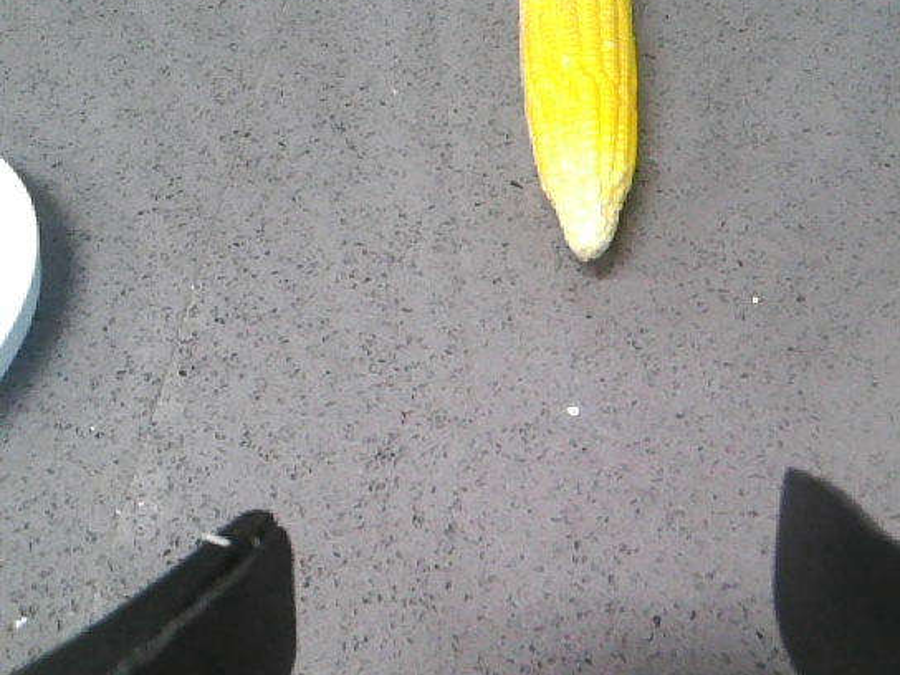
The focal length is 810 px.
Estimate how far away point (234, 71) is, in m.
0.389
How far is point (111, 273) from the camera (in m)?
0.323
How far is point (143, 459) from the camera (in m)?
0.280
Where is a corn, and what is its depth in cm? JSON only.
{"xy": [574, 7], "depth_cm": 34.5}
